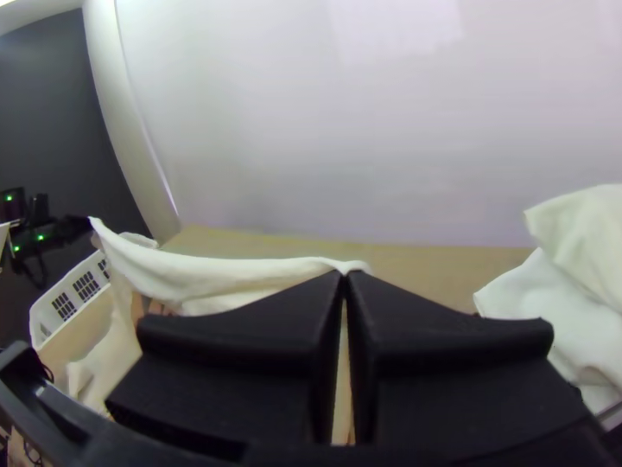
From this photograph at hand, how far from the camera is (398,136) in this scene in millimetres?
528

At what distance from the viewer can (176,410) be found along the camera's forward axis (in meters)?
0.033

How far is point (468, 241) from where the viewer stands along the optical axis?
22.35 inches

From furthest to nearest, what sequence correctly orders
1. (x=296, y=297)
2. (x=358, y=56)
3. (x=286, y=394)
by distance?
(x=358, y=56) > (x=296, y=297) > (x=286, y=394)

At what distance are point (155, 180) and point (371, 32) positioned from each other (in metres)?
1.119

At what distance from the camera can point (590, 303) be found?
0.137 meters

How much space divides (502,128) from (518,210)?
169 millimetres

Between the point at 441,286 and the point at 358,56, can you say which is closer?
the point at 441,286

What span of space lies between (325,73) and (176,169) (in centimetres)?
74.3

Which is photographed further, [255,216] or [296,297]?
[255,216]

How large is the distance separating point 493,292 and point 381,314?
0.210 m

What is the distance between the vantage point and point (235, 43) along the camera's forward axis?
0.592 m

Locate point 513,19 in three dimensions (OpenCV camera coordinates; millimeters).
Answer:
(314, -333, 293)

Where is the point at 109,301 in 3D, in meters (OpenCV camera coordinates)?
(-0.527, 0.190, 0.628)

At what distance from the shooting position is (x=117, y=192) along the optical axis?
4.769ft

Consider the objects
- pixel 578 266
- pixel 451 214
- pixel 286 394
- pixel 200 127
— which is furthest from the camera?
pixel 200 127

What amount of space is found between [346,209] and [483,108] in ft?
1.265

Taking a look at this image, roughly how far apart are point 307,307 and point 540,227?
0.209 meters

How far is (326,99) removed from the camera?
56.3 cm

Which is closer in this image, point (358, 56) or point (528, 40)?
point (528, 40)

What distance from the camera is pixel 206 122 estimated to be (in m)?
0.798

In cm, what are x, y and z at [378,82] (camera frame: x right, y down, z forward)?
(12.1, -27.7, 48.7)

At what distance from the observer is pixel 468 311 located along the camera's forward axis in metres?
0.340
